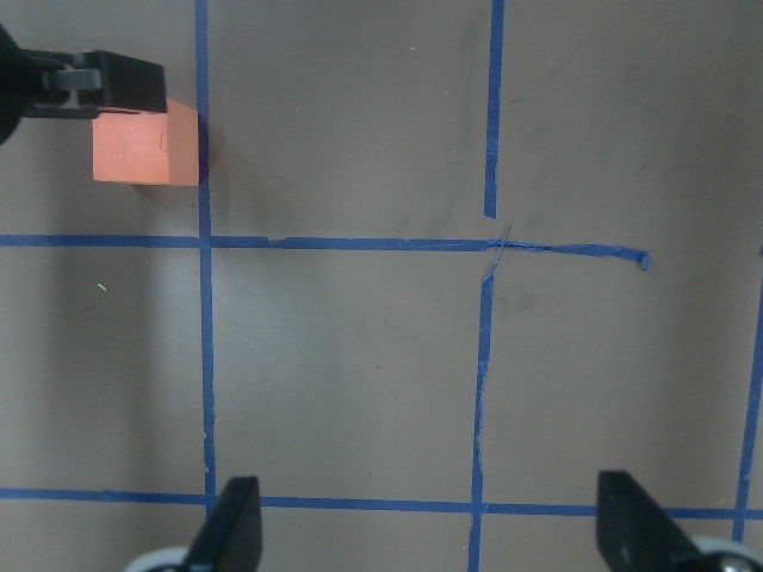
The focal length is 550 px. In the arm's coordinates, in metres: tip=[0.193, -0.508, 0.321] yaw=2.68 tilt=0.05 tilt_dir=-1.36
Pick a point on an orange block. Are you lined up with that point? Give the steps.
Orange block: at (144, 148)
Where the gripper would land: (411, 324)
Gap right in the picture ≈ -0.198 m
Gap up in the picture ≈ 0.148 m
Picture right, in the arm's axes = (cos(yaw), sin(yaw)) = (cos(2.68), sin(2.68)) = (-0.895, 0.445)
Picture up, in the arm's axes = (-sin(yaw), cos(yaw)) = (-0.445, -0.895)
Move = gap right × picture right + gap up × picture up = -0.198 × (-0.895, 0.445) + 0.148 × (-0.445, -0.895) = (0.111, -0.221) m
Target = tip + move = (0.193, -0.508) + (0.111, -0.221) = (0.304, -0.729) m
Length of the move = √(0.111² + (-0.221)²) = 0.247 m
Lined up (within 0.02 m)? 0.247 ≥ 0.02, so no
